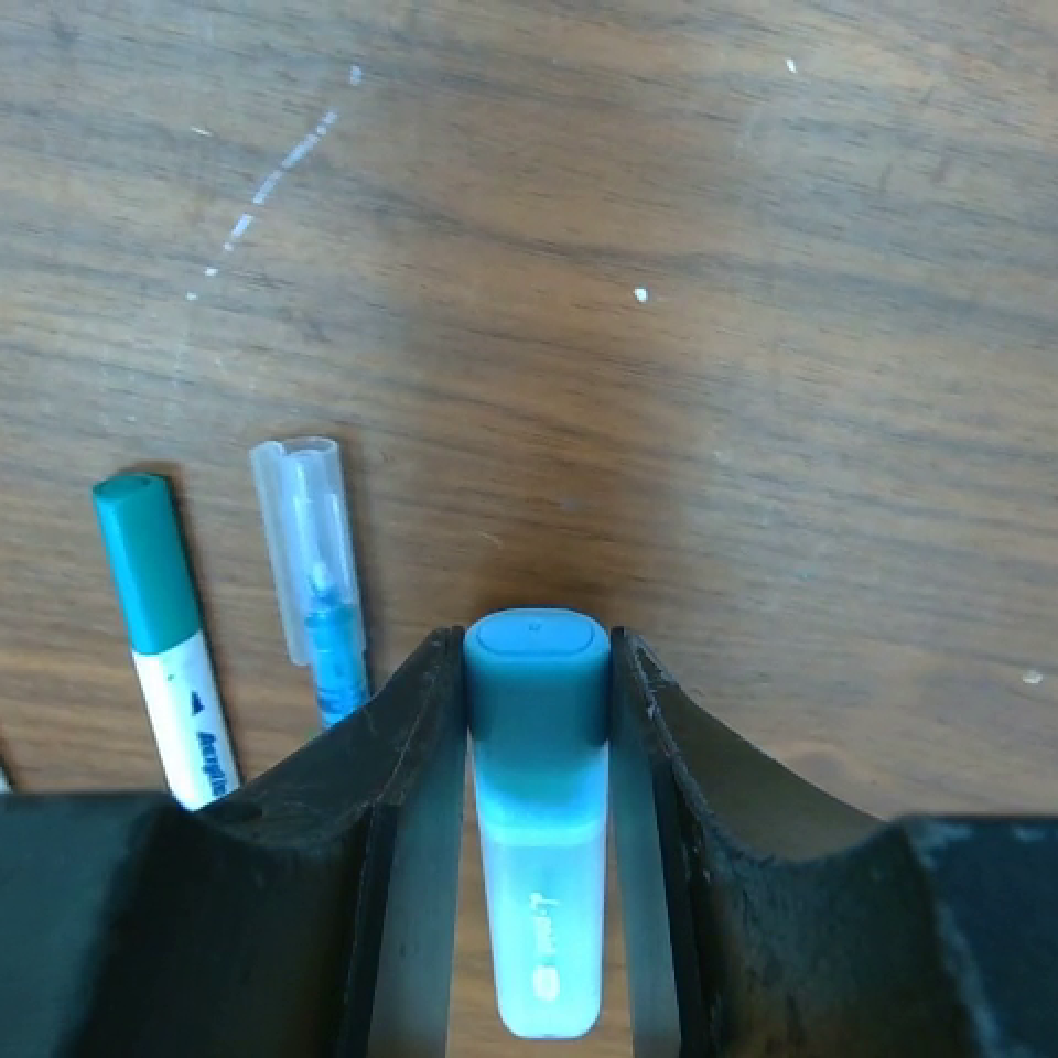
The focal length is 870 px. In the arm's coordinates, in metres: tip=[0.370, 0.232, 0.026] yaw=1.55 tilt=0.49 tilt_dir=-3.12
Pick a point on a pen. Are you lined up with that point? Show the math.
Pen: pixel (135, 505)
Spot straight below the gripper: (538, 646)
Error right in the picture ≈ -0.068 m
Error up in the picture ≈ 0.025 m
Picture right, in the arm's axes = (cos(yaw), sin(yaw)) = (cos(1.55), sin(1.55)) = (0.021, 1.000)
Picture up, in the arm's axes = (-sin(yaw), cos(yaw)) = (-1.000, 0.021)
Move = error right * picture right + error up * picture up = -0.068 * (0.021, 1.000) + 0.025 * (-1.000, 0.021) = (-0.026, -0.067) m
Target = tip + move = (0.370, 0.232) + (-0.026, -0.067) = (0.344, 0.165) m
Distance to move = sqrt((-0.026)^2 + (-0.067)^2) = 0.072 m
Lined up (within 0.02 m)? 0.072 >= 0.02, so no
